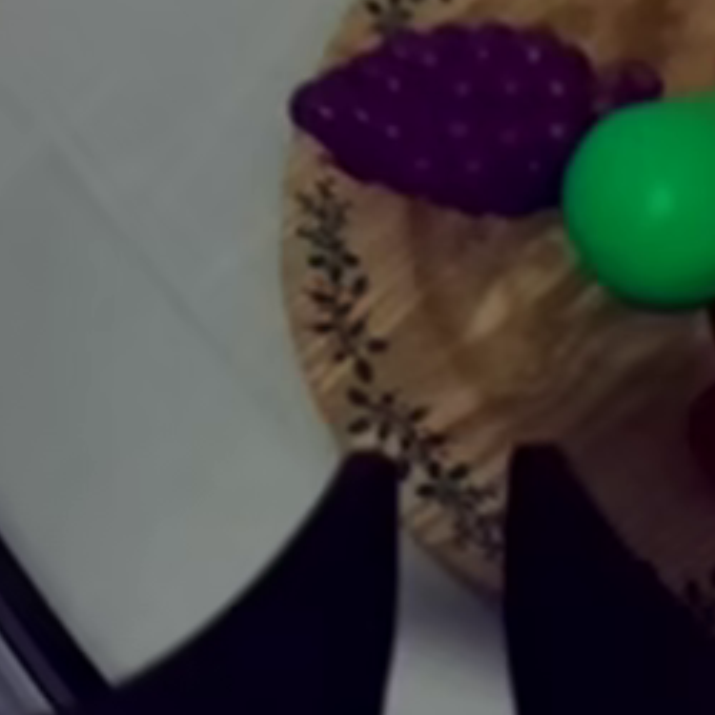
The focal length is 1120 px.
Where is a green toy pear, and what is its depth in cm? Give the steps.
Position in the image: (664, 195)
Edges: (645, 104), (698, 305)
Apparent span = √((698 - 645)² + (305 - 104)²) = 208 px
Real span ≈ 6.2 cm
Depth = focal length × real span / apparent span = 1120 × 6.2 / 208 = 33.4 cm
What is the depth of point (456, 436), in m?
0.359
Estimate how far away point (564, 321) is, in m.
0.368
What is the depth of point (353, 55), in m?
0.377
